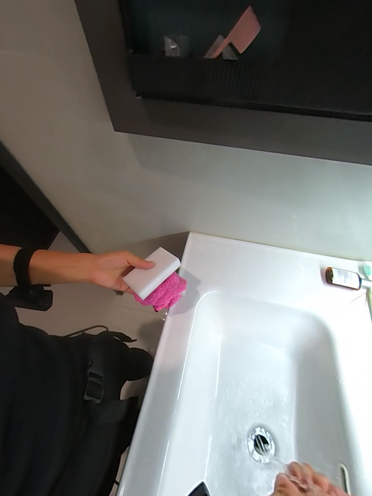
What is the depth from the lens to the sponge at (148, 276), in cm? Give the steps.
Edges: (132, 290), (172, 254)
Real size across the view ≈ 10.7 cm
Size in pixels = √((172 − 132)² + (290 − 254)²) = 54 px
Focal length ≈ 200 px
Depth = focal length × real size / size in pixels = 200 × 10.7 / 54 = 39.6 cm
